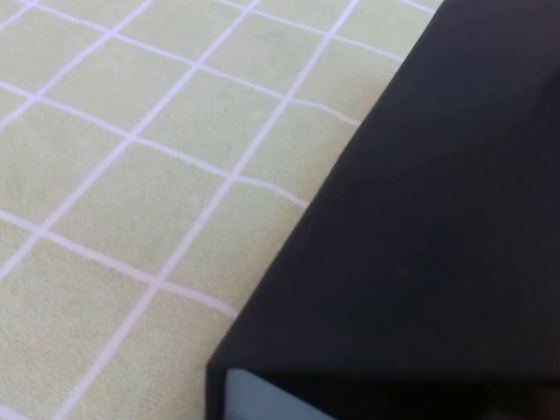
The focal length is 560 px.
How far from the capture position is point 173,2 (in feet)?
0.812

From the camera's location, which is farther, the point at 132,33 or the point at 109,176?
the point at 132,33

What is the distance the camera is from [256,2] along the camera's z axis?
255mm

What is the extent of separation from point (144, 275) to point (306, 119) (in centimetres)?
8.6

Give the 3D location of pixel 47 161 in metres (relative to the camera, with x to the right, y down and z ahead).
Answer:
(-0.075, -0.016, 0.183)

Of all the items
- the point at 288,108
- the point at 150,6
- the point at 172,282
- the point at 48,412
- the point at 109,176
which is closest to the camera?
the point at 48,412

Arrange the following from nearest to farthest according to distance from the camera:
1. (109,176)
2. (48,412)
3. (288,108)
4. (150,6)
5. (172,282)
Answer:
(48,412), (172,282), (109,176), (288,108), (150,6)

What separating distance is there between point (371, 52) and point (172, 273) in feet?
0.440

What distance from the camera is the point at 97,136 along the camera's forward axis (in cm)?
19.3

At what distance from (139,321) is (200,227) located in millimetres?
35

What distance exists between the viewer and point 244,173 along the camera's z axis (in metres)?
0.189

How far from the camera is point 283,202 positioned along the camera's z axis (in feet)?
0.597

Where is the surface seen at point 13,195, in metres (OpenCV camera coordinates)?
(-0.082, -0.005, 0.173)

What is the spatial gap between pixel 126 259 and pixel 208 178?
40mm

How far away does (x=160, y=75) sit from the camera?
0.709 feet

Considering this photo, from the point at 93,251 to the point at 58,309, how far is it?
0.020 metres

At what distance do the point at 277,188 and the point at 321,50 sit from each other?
0.080 metres

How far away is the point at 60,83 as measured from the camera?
0.207 metres

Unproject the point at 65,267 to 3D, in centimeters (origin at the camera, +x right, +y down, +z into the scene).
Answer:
(-6.0, 1.6, 15.9)

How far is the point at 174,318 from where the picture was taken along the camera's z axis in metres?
0.152

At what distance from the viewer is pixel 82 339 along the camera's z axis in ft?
0.478

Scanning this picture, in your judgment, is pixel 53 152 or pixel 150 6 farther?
pixel 150 6

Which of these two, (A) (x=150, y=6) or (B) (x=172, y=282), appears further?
(A) (x=150, y=6)
